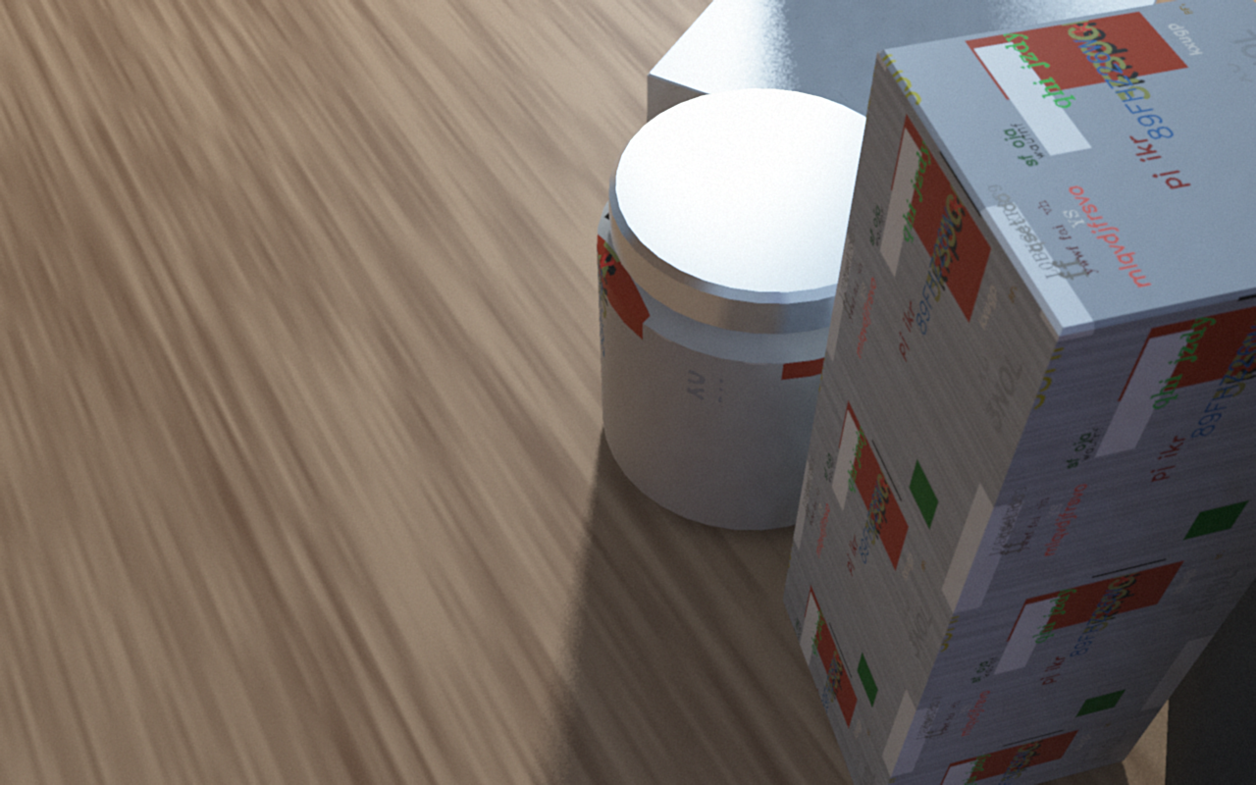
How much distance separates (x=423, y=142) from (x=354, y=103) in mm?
39

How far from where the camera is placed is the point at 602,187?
48.2cm

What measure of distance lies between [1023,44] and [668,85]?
0.267m

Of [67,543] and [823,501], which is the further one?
[67,543]

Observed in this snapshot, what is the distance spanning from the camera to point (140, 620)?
0.366 metres

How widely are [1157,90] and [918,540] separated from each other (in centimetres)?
9.3

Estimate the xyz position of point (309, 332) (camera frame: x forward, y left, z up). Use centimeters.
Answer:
(43.7, 10.9, 2.1)

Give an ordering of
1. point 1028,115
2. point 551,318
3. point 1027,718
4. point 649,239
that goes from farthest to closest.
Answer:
point 551,318 > point 649,239 > point 1027,718 > point 1028,115

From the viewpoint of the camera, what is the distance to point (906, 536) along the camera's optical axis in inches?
10.13

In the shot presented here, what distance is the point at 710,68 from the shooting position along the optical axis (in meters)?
0.481

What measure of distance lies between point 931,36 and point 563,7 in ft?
0.531

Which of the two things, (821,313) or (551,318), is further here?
(551,318)

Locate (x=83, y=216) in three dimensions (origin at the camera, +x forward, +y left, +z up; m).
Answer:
(0.474, 0.202, 0.065)

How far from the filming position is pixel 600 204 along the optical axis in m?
0.477

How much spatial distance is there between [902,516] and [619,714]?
124 mm

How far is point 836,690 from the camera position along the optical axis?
332mm

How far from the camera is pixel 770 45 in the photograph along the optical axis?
490mm

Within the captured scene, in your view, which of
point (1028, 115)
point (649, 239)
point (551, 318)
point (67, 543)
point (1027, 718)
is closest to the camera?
point (1028, 115)

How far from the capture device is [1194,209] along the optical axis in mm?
195

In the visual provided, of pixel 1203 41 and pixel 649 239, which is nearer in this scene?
pixel 1203 41

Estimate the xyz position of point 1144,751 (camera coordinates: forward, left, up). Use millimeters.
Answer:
(340, -138, -95)

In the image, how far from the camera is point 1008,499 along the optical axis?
0.698 feet
